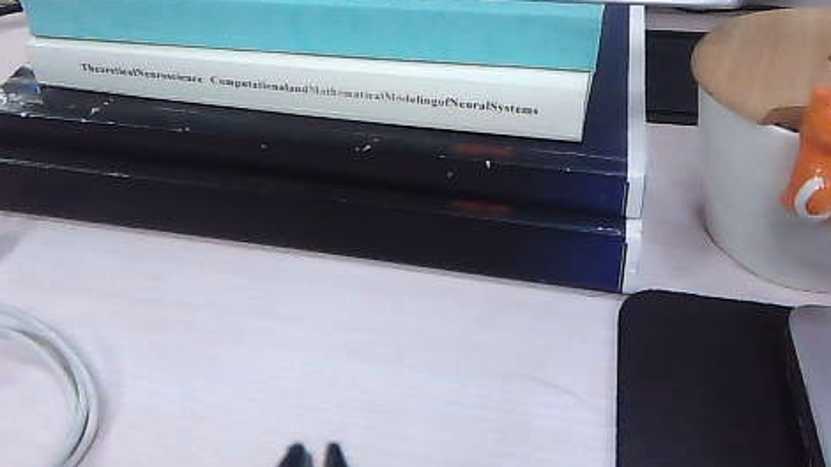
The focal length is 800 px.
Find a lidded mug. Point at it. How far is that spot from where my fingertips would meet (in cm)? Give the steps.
Where the fingertips would meet: pixel (324, 457), depth ≈ 9.6 cm
Lidded mug: pixel (823, 149), depth ≈ 26.1 cm
Forward = object depth - fingertip depth = 26.1 - 9.6 = 16.5 cm
Right of the fingertips ≈ 14.6 cm
Down from the fingertips ≈ -3.5 cm
Distance = √(forward² + right² + down²) = √(16.5² + 14.6² + (-3.5)²) = 22.3 cm
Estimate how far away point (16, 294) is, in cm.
33.0
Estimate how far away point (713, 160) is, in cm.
31.6
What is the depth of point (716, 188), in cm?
32.0
